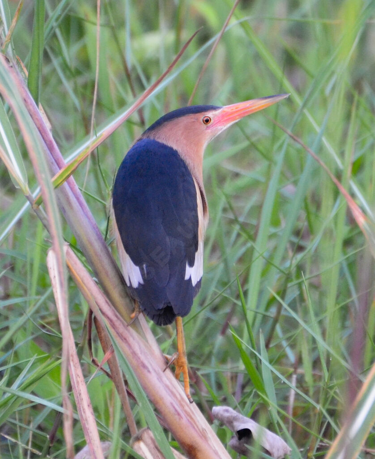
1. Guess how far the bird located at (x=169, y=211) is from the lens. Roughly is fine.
Its depth is about 64 cm.
